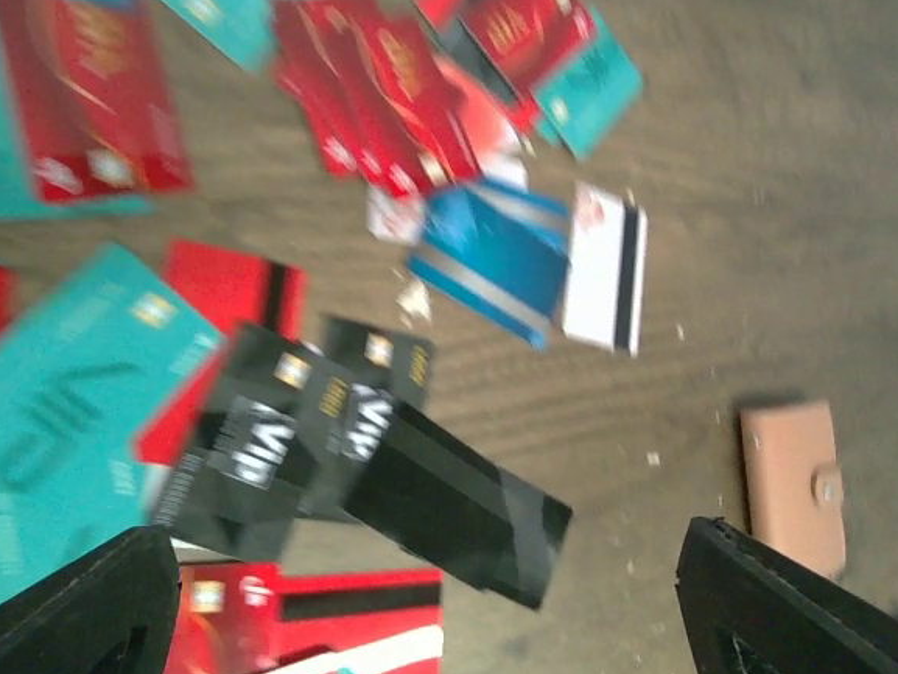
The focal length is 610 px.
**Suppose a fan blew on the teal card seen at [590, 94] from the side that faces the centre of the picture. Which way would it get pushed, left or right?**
Right

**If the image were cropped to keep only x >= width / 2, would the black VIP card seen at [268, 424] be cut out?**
Yes

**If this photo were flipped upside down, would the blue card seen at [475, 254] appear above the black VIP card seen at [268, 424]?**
No

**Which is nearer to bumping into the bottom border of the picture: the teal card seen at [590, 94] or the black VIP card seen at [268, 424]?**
The black VIP card

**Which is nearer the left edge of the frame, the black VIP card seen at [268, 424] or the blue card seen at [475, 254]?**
The black VIP card

